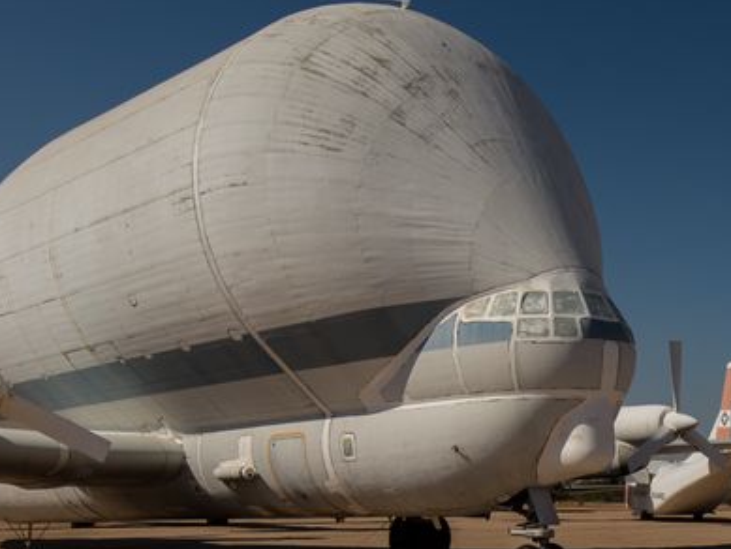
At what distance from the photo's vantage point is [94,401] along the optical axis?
22.3m

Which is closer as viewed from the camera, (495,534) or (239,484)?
(239,484)

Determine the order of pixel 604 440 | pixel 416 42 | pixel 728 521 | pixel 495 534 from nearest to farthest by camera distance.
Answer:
pixel 604 440 < pixel 416 42 < pixel 495 534 < pixel 728 521

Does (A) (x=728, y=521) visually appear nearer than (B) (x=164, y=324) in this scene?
No

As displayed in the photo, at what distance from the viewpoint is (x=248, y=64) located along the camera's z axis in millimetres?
19794

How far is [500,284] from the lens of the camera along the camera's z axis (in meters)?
16.9

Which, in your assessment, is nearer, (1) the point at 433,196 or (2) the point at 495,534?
(1) the point at 433,196

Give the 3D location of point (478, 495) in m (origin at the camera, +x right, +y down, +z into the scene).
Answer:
(1.48, 2.93, 16.66)

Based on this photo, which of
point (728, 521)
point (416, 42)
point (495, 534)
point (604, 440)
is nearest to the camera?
point (604, 440)

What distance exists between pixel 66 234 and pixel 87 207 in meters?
0.78

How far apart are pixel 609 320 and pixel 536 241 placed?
1.50 meters

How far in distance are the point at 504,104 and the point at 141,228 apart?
629 centimetres

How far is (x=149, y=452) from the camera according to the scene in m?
20.3

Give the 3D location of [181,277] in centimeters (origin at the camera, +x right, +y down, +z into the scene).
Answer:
(-294, 4, 1945)

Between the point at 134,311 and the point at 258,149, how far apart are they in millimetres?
3922

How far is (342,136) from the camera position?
18.1 meters

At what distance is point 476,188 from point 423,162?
855 mm

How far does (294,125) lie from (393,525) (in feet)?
29.3

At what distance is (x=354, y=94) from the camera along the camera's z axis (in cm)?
1838

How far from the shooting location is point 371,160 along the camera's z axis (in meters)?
17.8

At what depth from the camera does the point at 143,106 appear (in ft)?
73.4

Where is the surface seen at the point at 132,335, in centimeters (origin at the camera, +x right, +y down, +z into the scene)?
(-396, 104, 2071)

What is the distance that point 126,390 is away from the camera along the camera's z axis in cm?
2142
